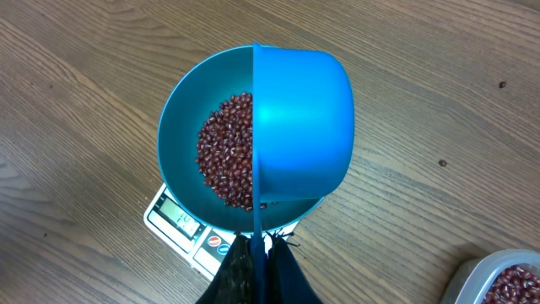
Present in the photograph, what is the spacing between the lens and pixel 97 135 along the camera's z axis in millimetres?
371

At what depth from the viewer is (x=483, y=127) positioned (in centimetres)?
31.0

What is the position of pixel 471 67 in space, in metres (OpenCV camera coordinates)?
(0.244, -0.101, 0.325)

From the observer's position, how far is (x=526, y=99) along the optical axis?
1.017 feet

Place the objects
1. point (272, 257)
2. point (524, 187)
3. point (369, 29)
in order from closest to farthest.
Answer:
point (272, 257) < point (524, 187) < point (369, 29)

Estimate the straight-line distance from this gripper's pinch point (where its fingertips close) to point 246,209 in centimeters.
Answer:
18.0

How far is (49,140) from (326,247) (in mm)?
399

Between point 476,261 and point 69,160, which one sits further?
point 69,160

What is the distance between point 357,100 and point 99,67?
0.362 meters

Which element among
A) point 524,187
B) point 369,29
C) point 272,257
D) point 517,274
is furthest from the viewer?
point 369,29

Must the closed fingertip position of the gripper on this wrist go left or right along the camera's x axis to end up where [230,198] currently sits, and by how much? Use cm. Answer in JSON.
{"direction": "left", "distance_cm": 3.7}

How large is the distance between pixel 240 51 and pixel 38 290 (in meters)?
0.383

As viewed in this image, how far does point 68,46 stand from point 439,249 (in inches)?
22.14

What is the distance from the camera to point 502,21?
1.087 feet

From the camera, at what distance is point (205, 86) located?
0.913 feet

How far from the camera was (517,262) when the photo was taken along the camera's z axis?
0.714ft

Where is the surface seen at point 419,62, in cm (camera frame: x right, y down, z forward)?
(18.7, -10.9, 33.4)

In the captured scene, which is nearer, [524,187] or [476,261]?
[476,261]

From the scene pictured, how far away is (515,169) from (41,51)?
649mm

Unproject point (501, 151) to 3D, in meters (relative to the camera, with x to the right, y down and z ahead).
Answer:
(0.261, 0.001, 0.302)

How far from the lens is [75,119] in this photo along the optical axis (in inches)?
14.97

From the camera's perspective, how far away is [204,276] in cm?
31.7

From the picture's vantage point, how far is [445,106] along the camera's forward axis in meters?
0.320

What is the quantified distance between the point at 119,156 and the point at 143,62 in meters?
0.137

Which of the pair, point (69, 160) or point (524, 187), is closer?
point (524, 187)

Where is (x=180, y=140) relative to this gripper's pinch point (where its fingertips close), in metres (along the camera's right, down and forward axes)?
(-0.087, -0.045, 0.181)

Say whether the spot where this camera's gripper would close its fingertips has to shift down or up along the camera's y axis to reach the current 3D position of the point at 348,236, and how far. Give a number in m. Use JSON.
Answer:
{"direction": "down", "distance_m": 0.061}
